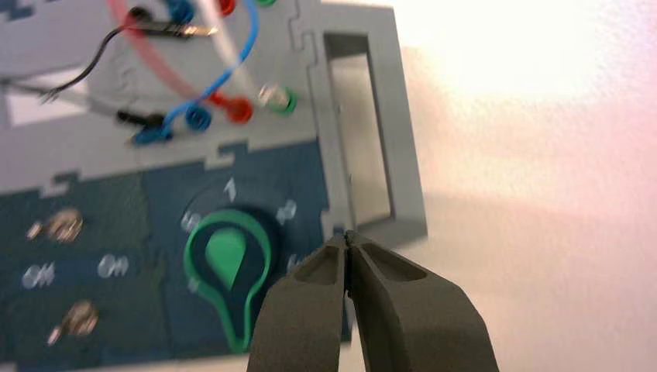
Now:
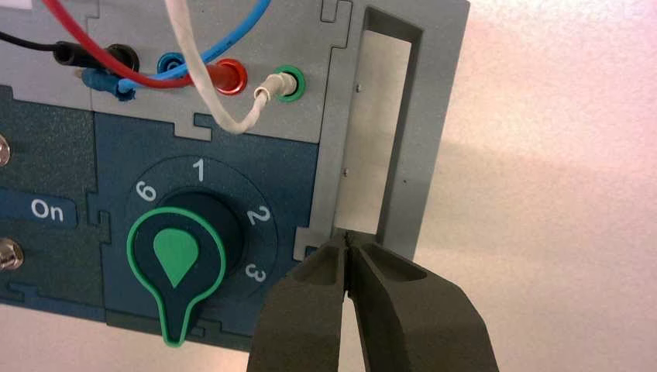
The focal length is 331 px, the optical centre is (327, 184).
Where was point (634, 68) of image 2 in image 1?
[559, 154]
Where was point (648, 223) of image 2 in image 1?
[602, 282]
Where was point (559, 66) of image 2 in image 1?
[501, 153]
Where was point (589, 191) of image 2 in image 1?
[545, 255]
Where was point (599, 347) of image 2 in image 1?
out of view
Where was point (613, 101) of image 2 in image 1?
[549, 179]
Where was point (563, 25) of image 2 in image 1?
[498, 123]
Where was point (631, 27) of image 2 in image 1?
[549, 124]
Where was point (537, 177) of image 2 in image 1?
[498, 244]
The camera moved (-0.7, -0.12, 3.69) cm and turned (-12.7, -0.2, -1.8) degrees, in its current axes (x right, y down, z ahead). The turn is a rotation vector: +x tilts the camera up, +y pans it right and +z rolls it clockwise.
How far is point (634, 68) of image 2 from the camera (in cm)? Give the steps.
Match in image 1: (559, 154)
Lens distortion: small
With the camera's turn undone = (559, 154) rotated by (12.7, 0.2, 1.8) degrees = (573, 85)
Parallax in x = 573 - 634 = -61 px
Pixels from centre = 573 - 327 = 246 px
Depth = (focal length · move right - pixels from centre · move ahead) / parallax = (331 · (-0.7) - 246 · 3.69) / (-61) = (-231.7 - 907.74) / (-61) = -1139.44 / (-61) = 18.7 cm
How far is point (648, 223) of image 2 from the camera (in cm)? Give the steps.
Match in image 1: (602, 282)
Lens distortion: small
With the camera's turn undone = (602, 282) rotated by (12.7, 0.2, 1.8) degrees = (590, 214)
Parallax in x = 590 - 648 = -58 px
Pixels from centre = 590 - 327 = 263 px
Depth = (focal length · move right - pixels from centre · move ahead) / parallax = (331 · (-0.7) - 263 · 3.69) / (-58) = (-231.7 - 970.47) / (-58) = -1202.17 / (-58) = 20.7 cm
